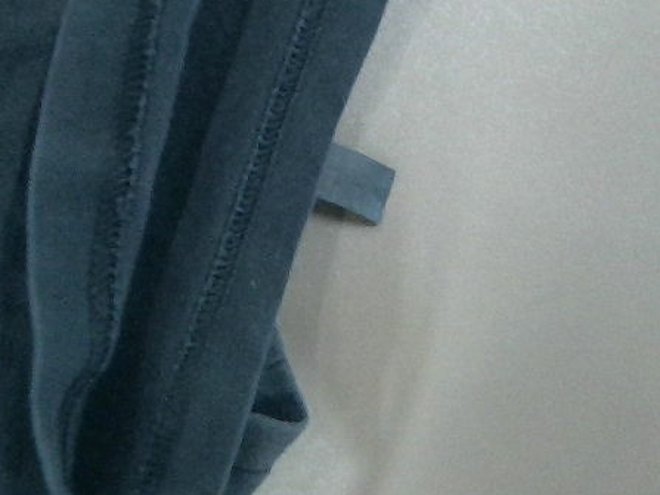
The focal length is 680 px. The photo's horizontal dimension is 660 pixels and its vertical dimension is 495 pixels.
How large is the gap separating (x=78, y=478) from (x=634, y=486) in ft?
0.55

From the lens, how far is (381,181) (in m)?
0.19

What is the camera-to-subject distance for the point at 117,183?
0.548 feet

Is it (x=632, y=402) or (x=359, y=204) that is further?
(x=632, y=402)

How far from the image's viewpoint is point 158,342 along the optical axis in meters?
0.17

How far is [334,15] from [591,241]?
10.4 cm

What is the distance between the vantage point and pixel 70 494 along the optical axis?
172 millimetres

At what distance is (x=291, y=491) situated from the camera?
0.19 m

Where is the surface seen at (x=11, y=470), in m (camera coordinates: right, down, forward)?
(-0.078, 0.055, 0.168)

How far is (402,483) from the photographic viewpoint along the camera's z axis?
0.20 meters

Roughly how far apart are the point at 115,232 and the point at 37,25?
0.175ft

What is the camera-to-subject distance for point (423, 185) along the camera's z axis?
196 millimetres

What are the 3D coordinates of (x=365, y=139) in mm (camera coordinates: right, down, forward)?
(10, -30, 192)

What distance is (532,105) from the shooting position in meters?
0.20

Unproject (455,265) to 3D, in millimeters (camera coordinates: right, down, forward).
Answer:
(37, 5, 200)

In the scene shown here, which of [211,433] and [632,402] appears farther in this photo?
[632,402]

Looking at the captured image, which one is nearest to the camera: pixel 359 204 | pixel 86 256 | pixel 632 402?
pixel 86 256

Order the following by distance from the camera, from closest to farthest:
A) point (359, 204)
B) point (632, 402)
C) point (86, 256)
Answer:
point (86, 256) < point (359, 204) < point (632, 402)

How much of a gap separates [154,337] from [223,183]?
1.69 inches

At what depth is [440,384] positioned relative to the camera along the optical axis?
0.20m

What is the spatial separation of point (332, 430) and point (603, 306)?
0.302ft

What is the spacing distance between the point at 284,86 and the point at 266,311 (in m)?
0.06
